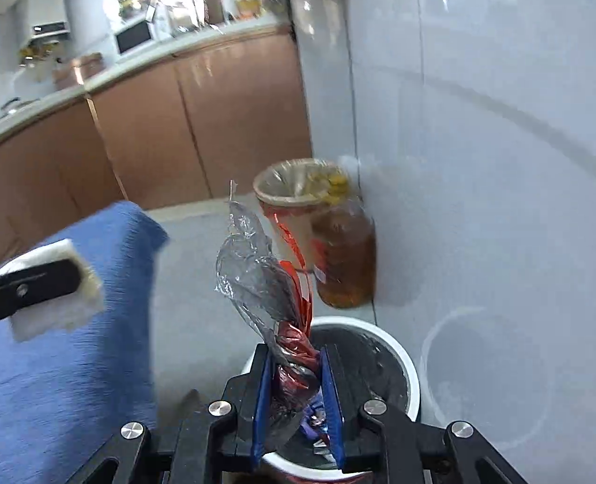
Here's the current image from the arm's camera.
From the camera's viewpoint, is pixel [183, 429] closer in than pixel [236, 182]? Format: JSON Answer: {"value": true}
Pixel [482, 83] further away than pixel [339, 279]? Format: JSON Answer: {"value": false}
Checking: how far is pixel [489, 177] from my camera right now? Answer in inches. Format: JSON Answer: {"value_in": 6.5}
Estimate how far from the lens pixel [192, 173] is. Answer in inches. Format: JSON Answer: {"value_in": 44.9}
